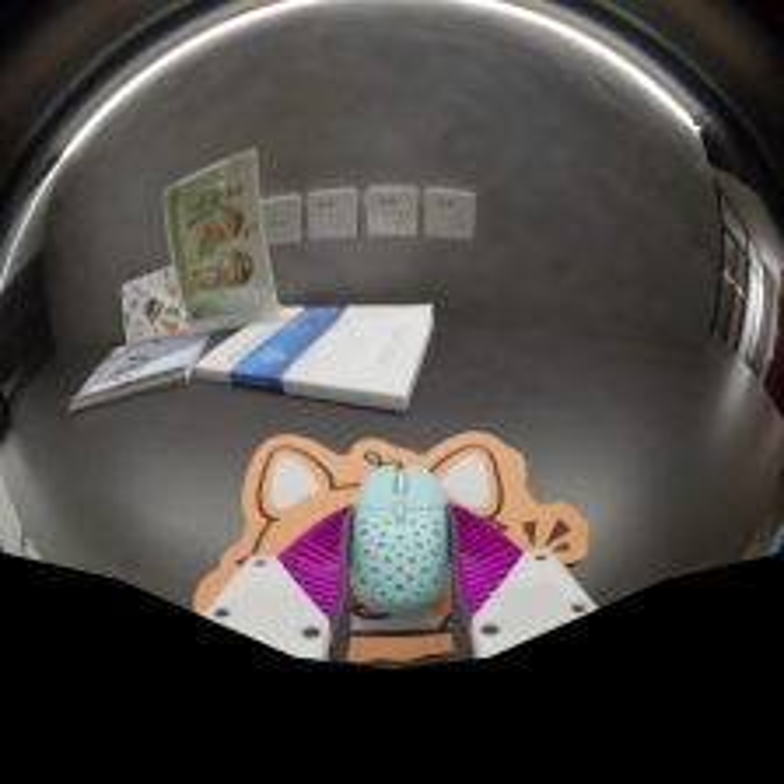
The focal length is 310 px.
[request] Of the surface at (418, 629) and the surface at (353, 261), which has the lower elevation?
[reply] The surface at (418, 629) is lower.
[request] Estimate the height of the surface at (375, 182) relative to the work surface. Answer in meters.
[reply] Its height is 0.248m.
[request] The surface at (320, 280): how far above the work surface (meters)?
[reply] It's 0.067m up.
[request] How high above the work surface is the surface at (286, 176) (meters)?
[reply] Its height is 0.279m.
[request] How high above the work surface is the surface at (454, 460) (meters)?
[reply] Its height is 0.000m.
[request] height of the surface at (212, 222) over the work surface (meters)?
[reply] It's 0.216m up.
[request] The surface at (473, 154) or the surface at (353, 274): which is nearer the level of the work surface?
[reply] The surface at (353, 274) is lower.
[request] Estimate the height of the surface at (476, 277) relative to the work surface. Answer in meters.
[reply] Its height is 0.072m.
